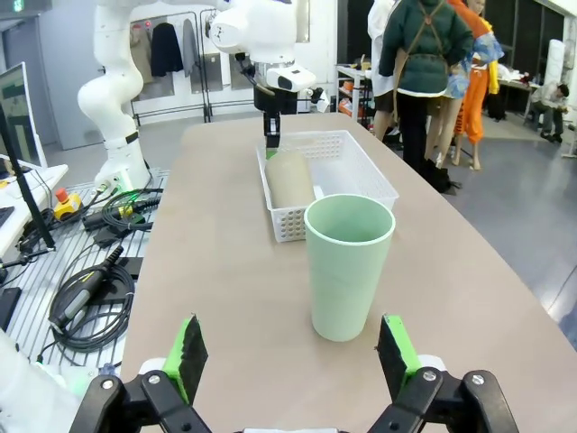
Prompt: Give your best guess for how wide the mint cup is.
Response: about 7.2 cm

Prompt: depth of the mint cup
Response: about 28.9 cm

